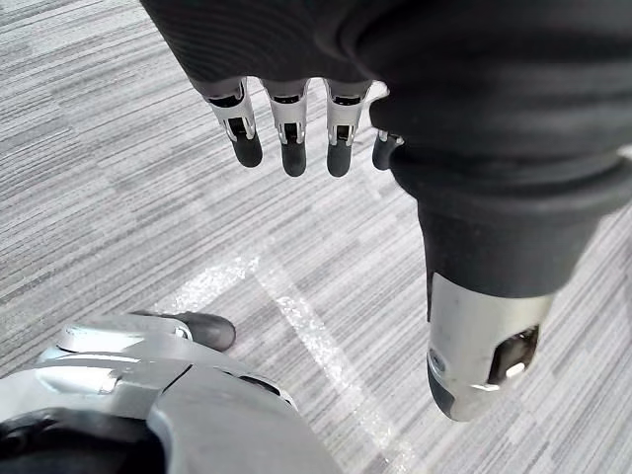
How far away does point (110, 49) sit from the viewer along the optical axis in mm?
579

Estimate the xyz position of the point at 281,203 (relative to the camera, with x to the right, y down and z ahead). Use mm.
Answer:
(-88, -88, 620)

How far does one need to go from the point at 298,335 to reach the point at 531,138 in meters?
0.578

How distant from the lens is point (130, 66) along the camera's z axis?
1.916 feet

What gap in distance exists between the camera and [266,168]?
0.623 m

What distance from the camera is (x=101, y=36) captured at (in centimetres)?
57.9

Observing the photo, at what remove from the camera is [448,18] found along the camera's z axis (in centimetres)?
4.4

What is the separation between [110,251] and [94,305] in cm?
9.3

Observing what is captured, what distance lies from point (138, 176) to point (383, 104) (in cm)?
61.4

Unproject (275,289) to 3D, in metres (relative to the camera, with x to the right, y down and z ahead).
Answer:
(-0.097, 0.086, 0.587)

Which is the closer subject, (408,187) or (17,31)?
(408,187)

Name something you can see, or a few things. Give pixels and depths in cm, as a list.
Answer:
- grey carpet floor (118,178): 54.4 cm

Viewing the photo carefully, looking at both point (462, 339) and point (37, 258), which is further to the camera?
point (37, 258)

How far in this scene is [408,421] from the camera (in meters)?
0.620

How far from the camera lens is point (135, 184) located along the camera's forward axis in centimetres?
55.0

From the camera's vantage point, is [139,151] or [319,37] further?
[139,151]

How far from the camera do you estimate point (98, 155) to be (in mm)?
542

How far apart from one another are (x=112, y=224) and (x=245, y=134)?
501 mm
